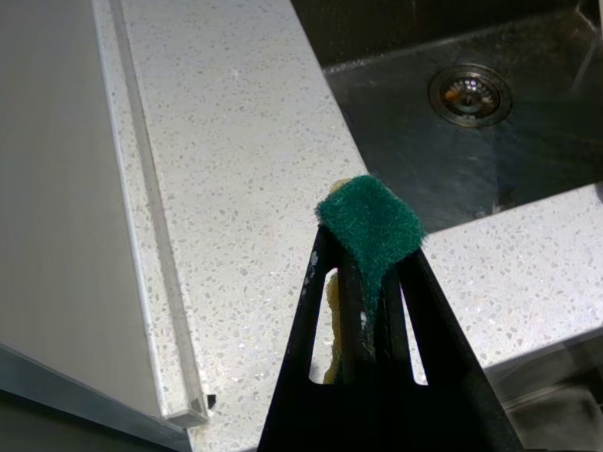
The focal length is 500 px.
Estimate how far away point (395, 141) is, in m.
0.679
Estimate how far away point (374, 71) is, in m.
0.730
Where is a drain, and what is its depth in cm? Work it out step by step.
Pixel: (468, 88)
Endpoints: (429, 95), (509, 95)
Apparent size = 509 - 429 = 80 px
Physical size: about 11.5 cm
Depth = focal length * physical size / apparent size = 500 * 11.5 / 80 = 71.9 cm
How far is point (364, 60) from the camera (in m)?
0.734
